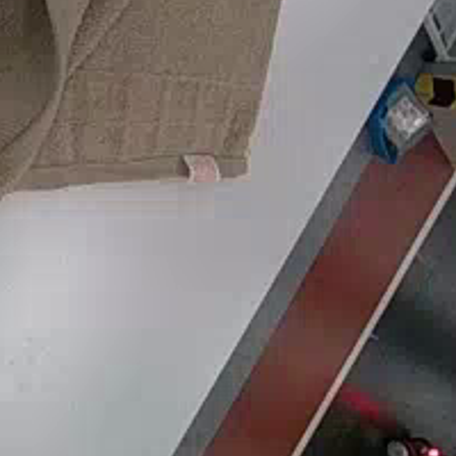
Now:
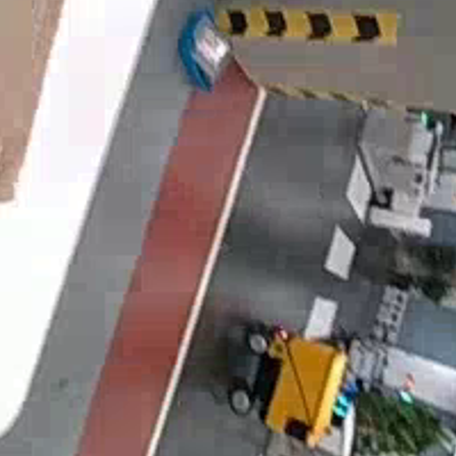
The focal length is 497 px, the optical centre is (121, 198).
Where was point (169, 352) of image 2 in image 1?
[290, 440]
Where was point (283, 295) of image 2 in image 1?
[439, 404]
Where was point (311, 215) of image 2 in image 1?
out of view
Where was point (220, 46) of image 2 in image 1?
[417, 118]
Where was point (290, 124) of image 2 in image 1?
out of view
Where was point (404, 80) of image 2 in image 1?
out of view
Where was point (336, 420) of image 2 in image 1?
out of view
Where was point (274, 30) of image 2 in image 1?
out of view
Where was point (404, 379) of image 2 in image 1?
out of view
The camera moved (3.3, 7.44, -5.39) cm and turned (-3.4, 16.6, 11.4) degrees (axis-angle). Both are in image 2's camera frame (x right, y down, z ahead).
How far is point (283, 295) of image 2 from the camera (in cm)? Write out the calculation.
Match in image 1: (439, 404)
Lens distortion: small
Without the rotation = (439, 404) rotated by (3.4, -16.6, -11.4) degrees = (286, 302)
Parallax in y = 302 - 295 = 7 px, too small to triangulate
Depth ≈ 485.9 cm
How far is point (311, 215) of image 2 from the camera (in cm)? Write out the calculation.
Match in image 1: out of view, so can't triangulate
Depth ≈ 502.2 cm
